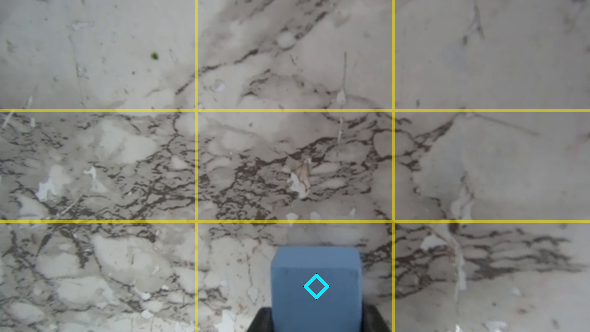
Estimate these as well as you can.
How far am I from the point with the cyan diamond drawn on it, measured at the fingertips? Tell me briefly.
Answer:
The fingertips are 2.2 centimeters from the point with the cyan diamond drawn on it.
